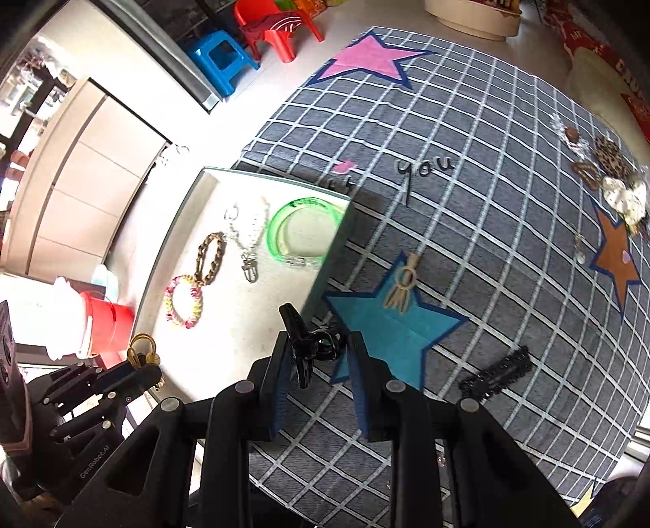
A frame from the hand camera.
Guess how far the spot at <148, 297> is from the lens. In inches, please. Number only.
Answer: 10.7
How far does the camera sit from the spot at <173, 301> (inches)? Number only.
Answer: 11.2
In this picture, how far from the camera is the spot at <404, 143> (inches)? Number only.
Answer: 9.5
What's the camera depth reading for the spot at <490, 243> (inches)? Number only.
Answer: 7.7
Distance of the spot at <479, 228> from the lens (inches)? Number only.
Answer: 7.9
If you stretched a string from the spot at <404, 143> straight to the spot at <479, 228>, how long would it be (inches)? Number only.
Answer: 4.9
